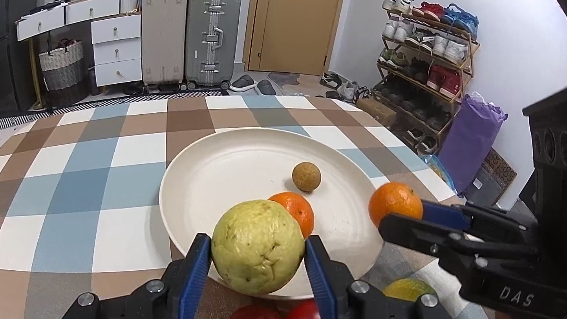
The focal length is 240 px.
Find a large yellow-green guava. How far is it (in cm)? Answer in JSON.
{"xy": [258, 243], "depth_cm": 10.0}
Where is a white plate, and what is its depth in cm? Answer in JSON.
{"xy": [225, 169], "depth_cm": 24.4}
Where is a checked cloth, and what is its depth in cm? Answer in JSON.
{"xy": [62, 208], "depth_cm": 17.6}
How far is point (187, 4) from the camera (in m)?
1.222
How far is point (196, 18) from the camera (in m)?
1.281
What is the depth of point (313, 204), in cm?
22.4
